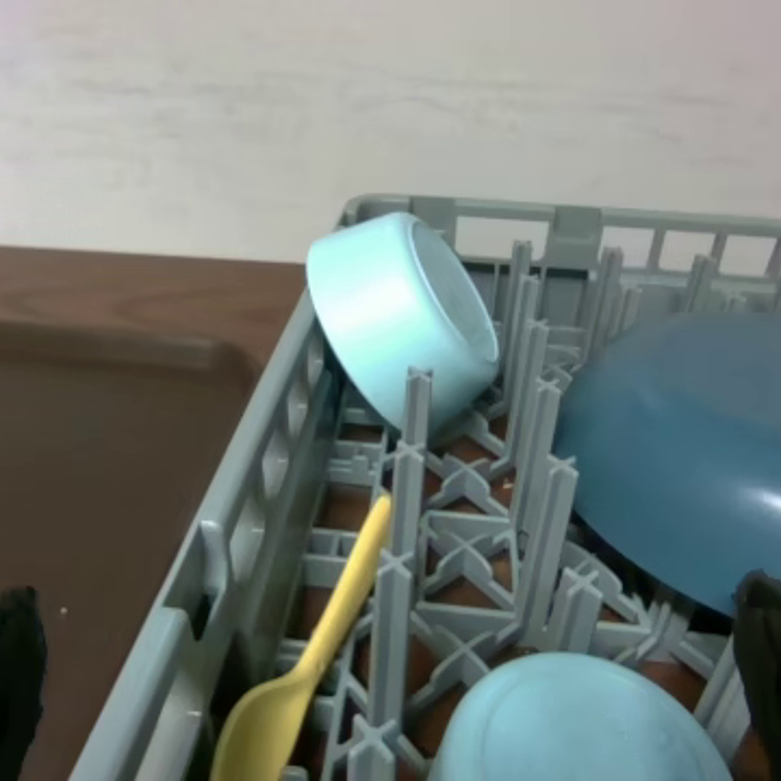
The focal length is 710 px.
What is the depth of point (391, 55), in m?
0.53
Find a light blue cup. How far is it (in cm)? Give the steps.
Location: (562, 717)
Edges: (452, 717), (690, 717)
Span in pixels = 690 - 452 = 238 px
Actual span ≈ 4.9 cm
Depth = focal length × actual span / span in pixels = 710 × 4.9 / 238 = 14.6 cm
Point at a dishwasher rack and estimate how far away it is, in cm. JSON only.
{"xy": [491, 541], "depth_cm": 31.5}
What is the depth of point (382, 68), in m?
0.54
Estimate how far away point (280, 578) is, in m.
0.27
